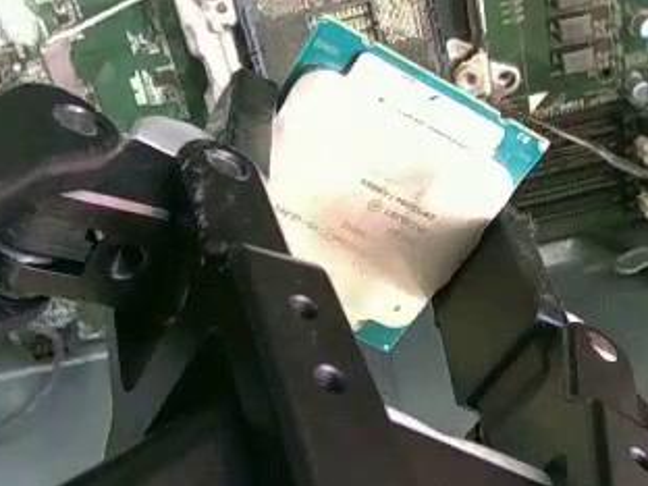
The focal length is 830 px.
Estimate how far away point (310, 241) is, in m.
0.150
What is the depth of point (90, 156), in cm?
10.3
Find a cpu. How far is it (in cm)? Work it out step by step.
Location: (393, 202)
Edge pixels: (272, 135), (471, 248)
Size in the image = sqrt((471 - 272)^2 + (248 - 135)^2) = 229 px
Actual size ≈ 4.2 cm
Distance = focal length * actual size / size in the image = 830 * 4.2 / 229 = 15.2 cm
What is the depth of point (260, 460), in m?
0.075
